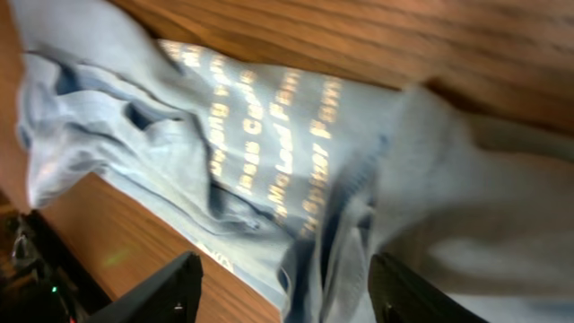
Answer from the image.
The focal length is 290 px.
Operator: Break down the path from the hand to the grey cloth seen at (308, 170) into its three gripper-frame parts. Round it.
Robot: I'd say 1 centimetre to the right, 1 centimetre up and 6 centimetres forward.
